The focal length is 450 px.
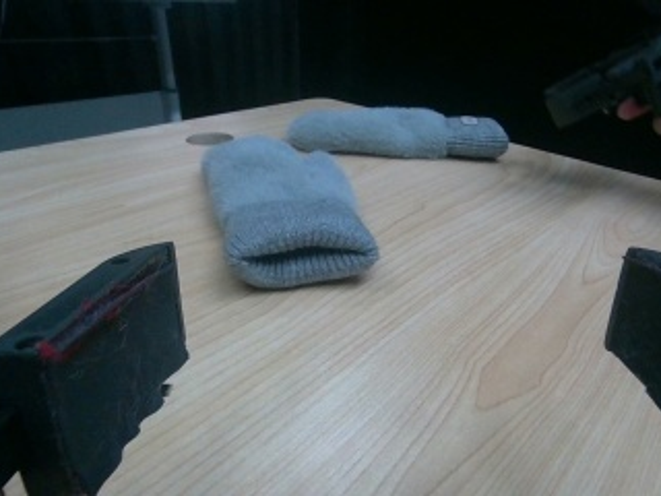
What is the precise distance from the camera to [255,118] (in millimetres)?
590

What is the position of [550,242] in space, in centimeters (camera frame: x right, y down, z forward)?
(15.3, -0.4, 30.3)

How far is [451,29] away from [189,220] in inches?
25.80

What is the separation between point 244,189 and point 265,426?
16.8 cm

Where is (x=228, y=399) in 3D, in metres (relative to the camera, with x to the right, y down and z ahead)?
(-0.041, 0.061, 0.182)

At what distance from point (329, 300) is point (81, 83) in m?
1.487

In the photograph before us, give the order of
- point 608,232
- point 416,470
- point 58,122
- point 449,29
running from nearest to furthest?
1. point 416,470
2. point 608,232
3. point 449,29
4. point 58,122

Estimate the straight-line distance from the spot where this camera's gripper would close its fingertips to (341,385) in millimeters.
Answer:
92

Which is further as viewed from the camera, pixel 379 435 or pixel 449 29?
pixel 449 29

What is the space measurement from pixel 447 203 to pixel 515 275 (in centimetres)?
10.7

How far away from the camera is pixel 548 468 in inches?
6.09

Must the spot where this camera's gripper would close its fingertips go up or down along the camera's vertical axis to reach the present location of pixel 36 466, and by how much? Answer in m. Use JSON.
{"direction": "down", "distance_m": 0.022}

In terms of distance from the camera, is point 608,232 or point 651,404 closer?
point 651,404

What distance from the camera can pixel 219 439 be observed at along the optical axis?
166 millimetres

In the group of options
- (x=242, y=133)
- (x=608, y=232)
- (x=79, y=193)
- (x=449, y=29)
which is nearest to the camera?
(x=608, y=232)

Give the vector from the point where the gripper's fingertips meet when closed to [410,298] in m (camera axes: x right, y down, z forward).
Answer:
(0.028, 0.020, 0.132)

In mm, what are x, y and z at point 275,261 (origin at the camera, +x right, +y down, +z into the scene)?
(-29, 7, 241)

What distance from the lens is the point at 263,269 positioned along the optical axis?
238 millimetres

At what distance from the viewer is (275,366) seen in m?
0.198

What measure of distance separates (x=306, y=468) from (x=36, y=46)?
1567 millimetres

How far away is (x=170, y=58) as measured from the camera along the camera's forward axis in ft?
4.822

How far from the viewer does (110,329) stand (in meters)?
0.073

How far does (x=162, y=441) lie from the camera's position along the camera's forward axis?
0.542 feet

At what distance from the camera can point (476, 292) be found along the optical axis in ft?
0.822

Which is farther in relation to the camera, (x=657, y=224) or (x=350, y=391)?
(x=657, y=224)

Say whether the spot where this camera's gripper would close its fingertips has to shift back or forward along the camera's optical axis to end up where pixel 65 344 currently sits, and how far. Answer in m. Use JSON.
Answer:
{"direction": "back", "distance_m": 0.050}

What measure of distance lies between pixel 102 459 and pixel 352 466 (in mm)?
106
